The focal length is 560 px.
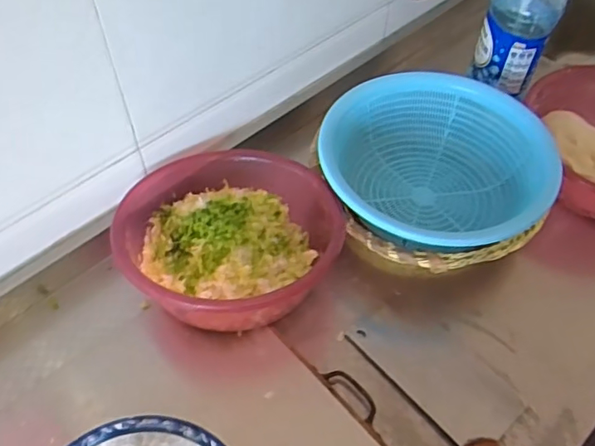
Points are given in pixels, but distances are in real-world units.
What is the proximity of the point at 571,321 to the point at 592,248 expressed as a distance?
12.6 cm

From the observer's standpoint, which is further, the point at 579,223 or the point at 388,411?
the point at 579,223

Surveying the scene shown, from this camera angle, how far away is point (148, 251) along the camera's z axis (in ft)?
2.093

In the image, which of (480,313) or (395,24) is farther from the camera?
(395,24)

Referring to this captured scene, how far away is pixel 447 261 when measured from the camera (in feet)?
2.022

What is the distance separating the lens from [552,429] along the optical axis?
580mm

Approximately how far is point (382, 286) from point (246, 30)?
367mm

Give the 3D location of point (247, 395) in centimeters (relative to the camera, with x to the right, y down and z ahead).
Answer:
(-5.1, 17.8, 57.5)

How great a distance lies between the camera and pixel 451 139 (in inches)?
31.01

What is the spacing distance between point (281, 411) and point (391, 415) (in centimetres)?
11.6

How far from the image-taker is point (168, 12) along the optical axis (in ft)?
1.983

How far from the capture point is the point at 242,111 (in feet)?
2.496

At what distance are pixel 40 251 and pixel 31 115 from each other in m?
0.193

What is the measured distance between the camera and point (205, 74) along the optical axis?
2.267 ft

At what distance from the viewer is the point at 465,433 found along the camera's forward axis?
56.3cm

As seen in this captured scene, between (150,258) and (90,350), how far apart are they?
4.75 inches

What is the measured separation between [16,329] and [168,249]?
0.197m

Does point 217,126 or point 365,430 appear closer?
point 365,430

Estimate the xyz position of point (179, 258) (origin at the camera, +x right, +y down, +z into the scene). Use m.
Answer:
(-0.129, 0.039, 0.609)

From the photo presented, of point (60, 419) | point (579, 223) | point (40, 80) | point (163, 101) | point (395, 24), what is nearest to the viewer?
point (40, 80)

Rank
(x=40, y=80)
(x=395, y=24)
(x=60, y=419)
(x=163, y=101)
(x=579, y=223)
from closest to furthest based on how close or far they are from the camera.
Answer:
(x=40, y=80) → (x=60, y=419) → (x=163, y=101) → (x=579, y=223) → (x=395, y=24)

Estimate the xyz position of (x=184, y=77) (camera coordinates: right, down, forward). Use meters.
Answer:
(-0.135, -0.174, 0.666)

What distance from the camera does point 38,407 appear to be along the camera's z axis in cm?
57.5
